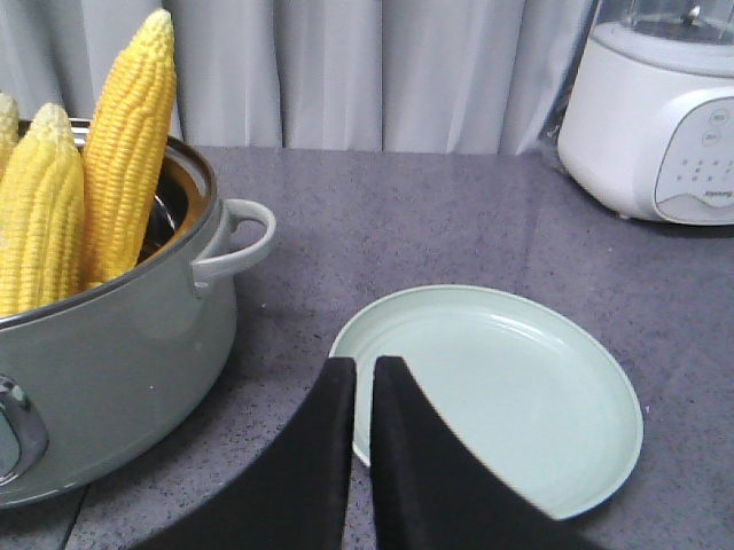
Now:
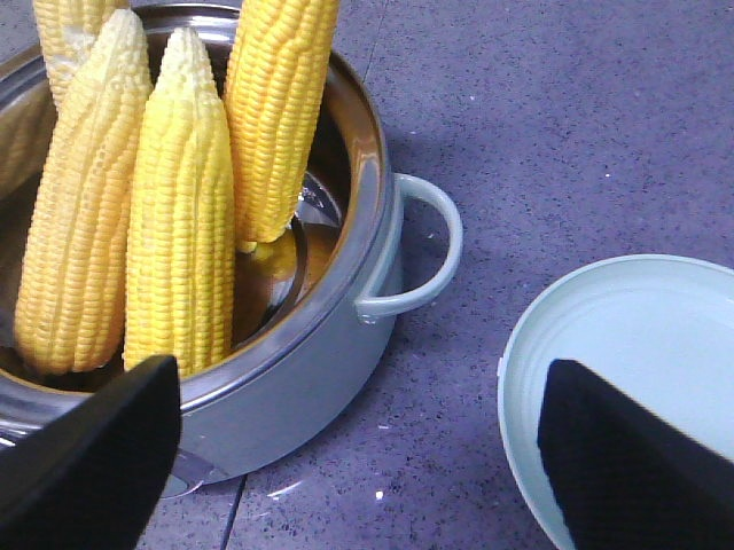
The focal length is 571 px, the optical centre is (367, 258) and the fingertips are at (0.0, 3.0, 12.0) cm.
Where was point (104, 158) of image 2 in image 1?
out of view
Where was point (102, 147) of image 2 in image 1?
out of view
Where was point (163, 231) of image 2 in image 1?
[19, 230]
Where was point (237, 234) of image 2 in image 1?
[84, 266]
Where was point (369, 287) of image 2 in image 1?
[204, 254]
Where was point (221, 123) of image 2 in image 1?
[78, 162]
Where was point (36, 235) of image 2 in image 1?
out of view
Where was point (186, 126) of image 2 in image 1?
[48, 157]
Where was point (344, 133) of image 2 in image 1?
[182, 183]
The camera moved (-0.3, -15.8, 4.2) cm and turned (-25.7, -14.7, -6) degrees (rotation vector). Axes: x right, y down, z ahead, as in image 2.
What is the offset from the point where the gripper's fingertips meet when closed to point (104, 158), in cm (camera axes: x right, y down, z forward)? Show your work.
In image 1: out of view, so can't triangulate
Depth by eye ≈ 27.1 cm
Right of the camera = (x - centre x) * depth / focal length = (104 - 367) * 27.1 / 571 = -12.5 cm
Down from the camera = (y - centre y) * depth / focal length = (158 - 258) * 27.1 / 571 = -4.7 cm
From the fingertips = (right, down, depth) - fingertips = (-12.5, -4.7, 27.1) - (0.0, 3.0, 12.0) = (-12.5, -7.7, 15.1) cm
Is that point where the fingertips would close? no
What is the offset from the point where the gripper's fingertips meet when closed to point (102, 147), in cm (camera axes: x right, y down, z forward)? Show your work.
In image 1: out of view, so can't triangulate
Depth by eye ≈ 27.0 cm
Right of the camera = (x - centre x) * depth / focal length = (102 - 367) * 27.0 / 571 = -12.5 cm
Down from the camera = (y - centre y) * depth / focal length = (147 - 258) * 27.0 / 571 = -5.2 cm
From the fingertips = (right, down, depth) - fingertips = (-12.5, -5.2, 27.0) - (0.0, 3.0, 12.0) = (-12.5, -8.2, 15.0) cm
Is that point where the fingertips would close? no
